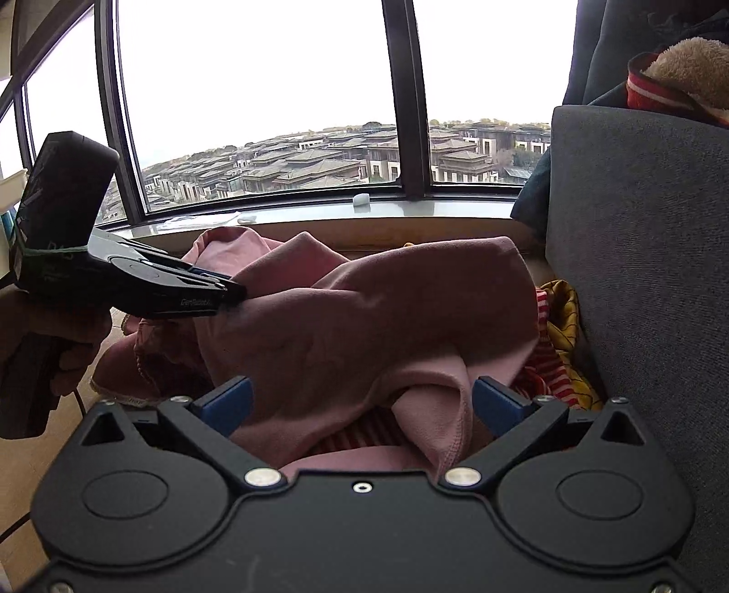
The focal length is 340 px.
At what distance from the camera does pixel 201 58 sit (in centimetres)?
65.8

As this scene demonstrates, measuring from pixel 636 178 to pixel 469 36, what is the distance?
0.562 meters

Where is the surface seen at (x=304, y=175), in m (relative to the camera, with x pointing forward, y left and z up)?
(0.821, 0.144, 0.310)

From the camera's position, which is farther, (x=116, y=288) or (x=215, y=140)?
(x=215, y=140)

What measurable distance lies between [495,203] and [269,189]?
58.4 cm

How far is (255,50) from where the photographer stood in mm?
631

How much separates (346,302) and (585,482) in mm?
195

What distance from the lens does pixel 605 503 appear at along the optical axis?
0.039 meters

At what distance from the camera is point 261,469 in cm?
5.7

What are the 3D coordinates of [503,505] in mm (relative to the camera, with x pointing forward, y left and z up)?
(46, -24, -35)

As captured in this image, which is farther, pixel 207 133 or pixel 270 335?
pixel 207 133

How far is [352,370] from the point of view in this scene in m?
0.244

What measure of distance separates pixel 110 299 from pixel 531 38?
796 mm

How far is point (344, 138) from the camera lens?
736mm

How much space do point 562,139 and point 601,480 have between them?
1.404 feet

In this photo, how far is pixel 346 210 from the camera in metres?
0.710

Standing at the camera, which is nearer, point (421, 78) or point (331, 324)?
point (331, 324)

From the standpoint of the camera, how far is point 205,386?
314 millimetres

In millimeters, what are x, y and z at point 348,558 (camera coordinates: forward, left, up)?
(37, 2, -37)

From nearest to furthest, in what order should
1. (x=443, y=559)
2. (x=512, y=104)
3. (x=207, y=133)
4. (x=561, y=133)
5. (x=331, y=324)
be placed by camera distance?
(x=443, y=559)
(x=331, y=324)
(x=561, y=133)
(x=512, y=104)
(x=207, y=133)

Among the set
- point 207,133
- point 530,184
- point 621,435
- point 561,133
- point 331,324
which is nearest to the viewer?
point 621,435

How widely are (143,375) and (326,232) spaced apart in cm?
47.2

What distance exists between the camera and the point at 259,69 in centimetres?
66.2
